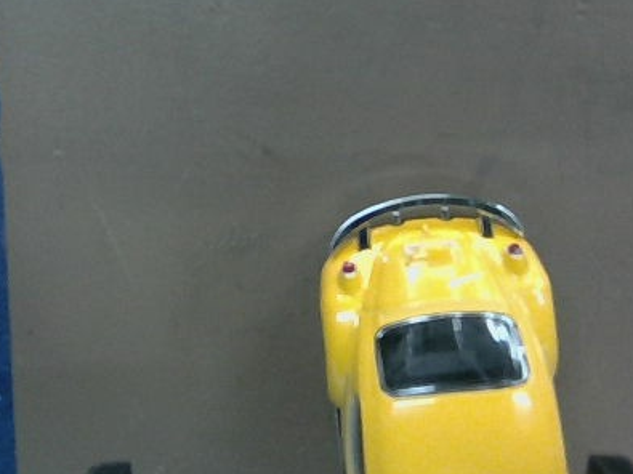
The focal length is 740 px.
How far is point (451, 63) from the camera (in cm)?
16.5
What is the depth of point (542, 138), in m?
0.166
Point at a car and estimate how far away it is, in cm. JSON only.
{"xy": [436, 297], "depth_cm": 14.3}
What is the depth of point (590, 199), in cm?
16.7
